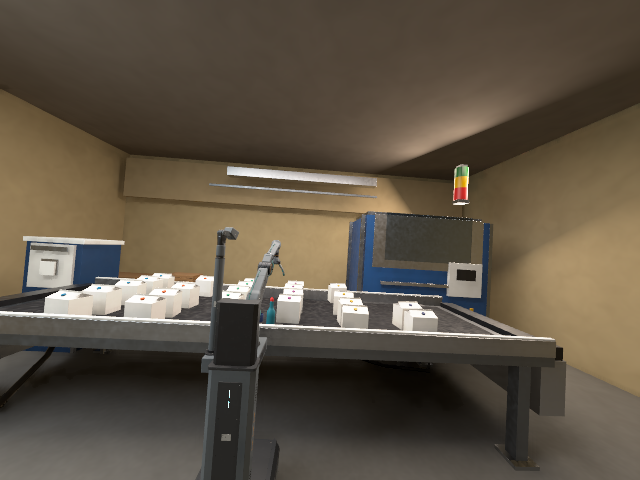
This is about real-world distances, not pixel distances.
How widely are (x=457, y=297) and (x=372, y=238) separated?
1726mm

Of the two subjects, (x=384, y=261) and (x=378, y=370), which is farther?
(x=384, y=261)

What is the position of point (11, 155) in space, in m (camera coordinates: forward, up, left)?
(3.767, 1.411, 5.151)

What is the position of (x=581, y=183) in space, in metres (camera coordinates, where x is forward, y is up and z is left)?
(3.584, 0.898, -4.154)

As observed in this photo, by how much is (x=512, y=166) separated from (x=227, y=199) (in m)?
6.678

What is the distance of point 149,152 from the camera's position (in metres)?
5.928

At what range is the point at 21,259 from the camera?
3989mm

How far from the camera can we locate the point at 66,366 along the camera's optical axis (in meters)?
2.698

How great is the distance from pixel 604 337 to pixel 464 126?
370.4cm

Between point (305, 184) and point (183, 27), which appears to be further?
point (305, 184)

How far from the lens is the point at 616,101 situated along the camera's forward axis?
9.825 ft

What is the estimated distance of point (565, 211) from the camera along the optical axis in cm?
378.4

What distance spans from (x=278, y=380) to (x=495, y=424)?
2268mm

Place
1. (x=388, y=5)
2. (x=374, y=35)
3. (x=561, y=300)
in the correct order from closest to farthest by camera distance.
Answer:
(x=388, y=5)
(x=374, y=35)
(x=561, y=300)

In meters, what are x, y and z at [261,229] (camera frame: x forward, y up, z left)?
(6.297, 0.293, 1.633)

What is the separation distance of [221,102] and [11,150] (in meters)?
3.655

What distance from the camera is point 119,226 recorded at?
5.991 meters

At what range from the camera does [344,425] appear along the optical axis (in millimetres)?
2074

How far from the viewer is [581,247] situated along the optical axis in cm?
352.9

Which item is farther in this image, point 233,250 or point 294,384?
point 233,250

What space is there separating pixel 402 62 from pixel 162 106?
12.437 ft

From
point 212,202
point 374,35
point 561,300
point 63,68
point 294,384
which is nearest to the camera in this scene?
point 374,35

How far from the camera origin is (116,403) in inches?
85.14
